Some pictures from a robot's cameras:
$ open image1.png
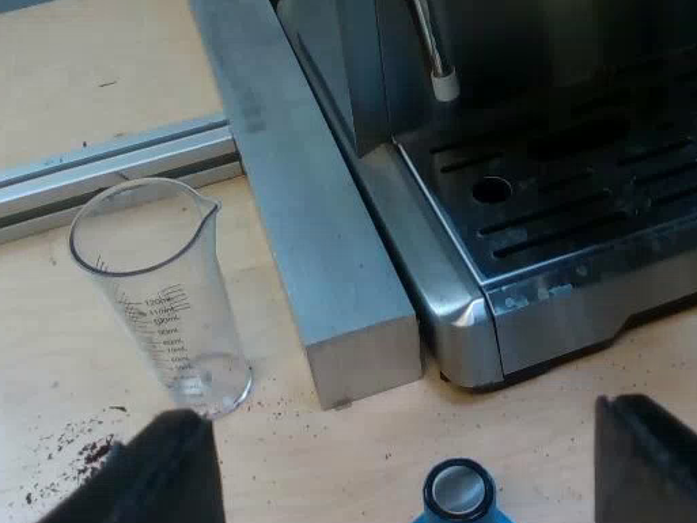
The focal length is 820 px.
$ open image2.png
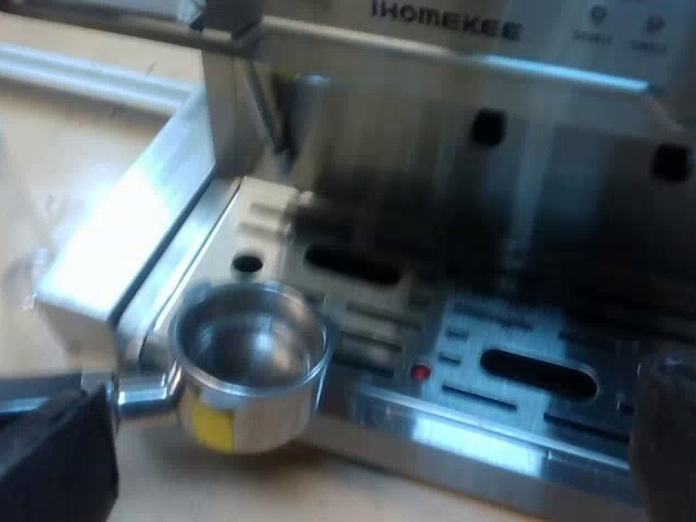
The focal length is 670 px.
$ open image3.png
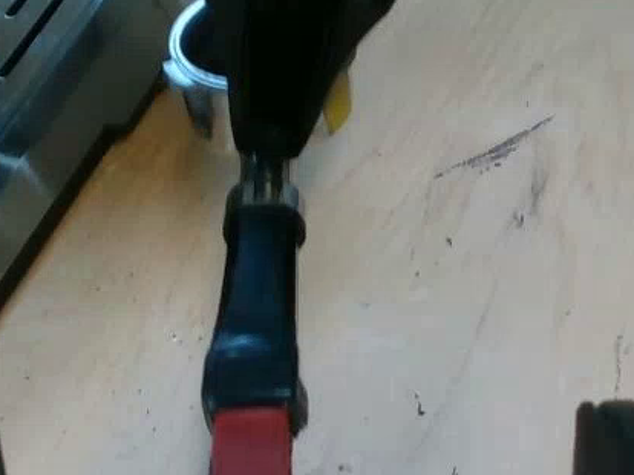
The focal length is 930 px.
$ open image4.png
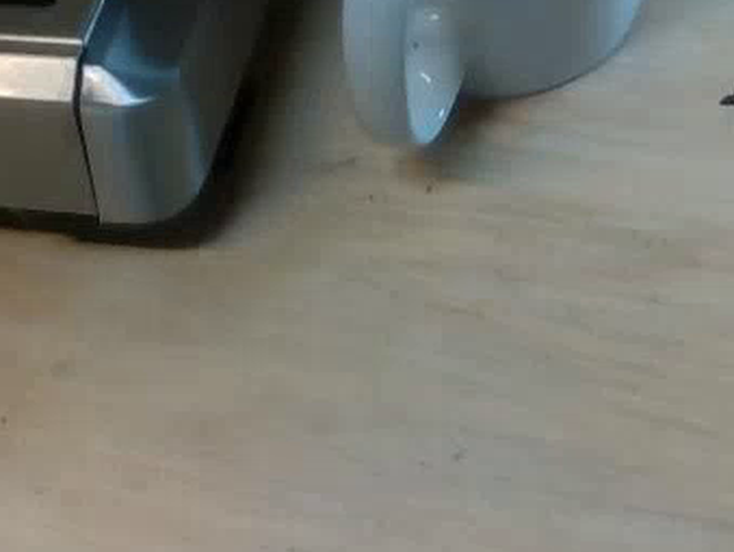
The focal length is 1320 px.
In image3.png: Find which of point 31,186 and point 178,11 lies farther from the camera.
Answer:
Point 178,11
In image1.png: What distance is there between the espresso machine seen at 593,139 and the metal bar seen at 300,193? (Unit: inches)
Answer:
5.9 in
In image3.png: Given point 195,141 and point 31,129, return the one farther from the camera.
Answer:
Point 195,141
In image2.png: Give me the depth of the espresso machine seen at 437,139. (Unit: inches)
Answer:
13.7 in
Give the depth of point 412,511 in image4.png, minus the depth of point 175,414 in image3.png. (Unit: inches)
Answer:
-1.9 in
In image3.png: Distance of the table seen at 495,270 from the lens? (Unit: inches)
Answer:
15.1 in
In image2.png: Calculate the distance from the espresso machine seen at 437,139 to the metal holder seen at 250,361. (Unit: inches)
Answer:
5.8 in
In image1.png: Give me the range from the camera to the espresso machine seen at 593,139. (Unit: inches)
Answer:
16.3 in
